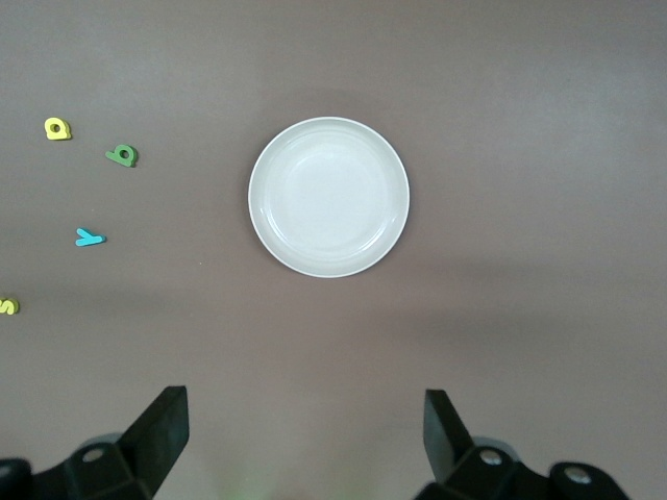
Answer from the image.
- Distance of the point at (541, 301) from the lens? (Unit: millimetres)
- 559 mm.
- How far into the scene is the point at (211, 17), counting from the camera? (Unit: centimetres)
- 46.8 cm.
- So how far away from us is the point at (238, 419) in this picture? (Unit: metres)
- 0.593 m.
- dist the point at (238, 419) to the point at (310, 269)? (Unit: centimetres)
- 26.0 cm.
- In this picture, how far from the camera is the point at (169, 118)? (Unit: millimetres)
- 493 mm.
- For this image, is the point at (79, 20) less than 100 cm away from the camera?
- Yes.
